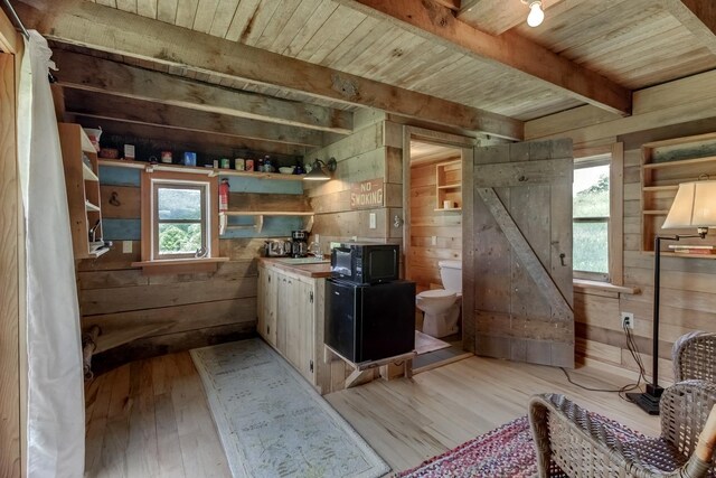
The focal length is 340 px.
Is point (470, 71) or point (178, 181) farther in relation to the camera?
point (178, 181)

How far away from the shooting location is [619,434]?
1908 mm

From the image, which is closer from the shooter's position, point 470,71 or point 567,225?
point 470,71

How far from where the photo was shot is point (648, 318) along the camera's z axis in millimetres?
2633

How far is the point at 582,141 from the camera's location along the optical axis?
2938 millimetres

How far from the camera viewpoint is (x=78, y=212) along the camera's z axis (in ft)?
6.24

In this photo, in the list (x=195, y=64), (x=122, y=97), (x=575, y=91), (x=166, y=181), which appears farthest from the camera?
(x=166, y=181)

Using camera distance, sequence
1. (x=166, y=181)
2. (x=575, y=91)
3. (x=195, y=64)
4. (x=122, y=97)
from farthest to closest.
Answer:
(x=166, y=181) → (x=122, y=97) → (x=575, y=91) → (x=195, y=64)

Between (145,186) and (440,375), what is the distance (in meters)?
3.10

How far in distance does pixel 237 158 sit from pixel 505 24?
2713mm

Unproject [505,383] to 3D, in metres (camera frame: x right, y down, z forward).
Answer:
(1.14, 1.12, 2.63)

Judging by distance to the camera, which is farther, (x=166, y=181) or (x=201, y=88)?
(x=166, y=181)

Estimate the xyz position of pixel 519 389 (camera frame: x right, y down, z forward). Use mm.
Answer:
(1208, 1120, 2537)

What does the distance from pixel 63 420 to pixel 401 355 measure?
1814 millimetres

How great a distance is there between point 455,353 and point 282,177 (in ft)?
8.11

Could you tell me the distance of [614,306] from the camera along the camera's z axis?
2.81 meters

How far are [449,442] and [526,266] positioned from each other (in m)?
1.70

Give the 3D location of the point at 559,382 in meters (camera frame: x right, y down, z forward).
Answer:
(1.57, 1.12, 2.64)

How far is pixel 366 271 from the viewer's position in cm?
220

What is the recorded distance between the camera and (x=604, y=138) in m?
2.81

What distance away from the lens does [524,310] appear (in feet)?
9.87

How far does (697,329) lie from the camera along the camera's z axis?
2.38 m

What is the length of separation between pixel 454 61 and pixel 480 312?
2177 millimetres
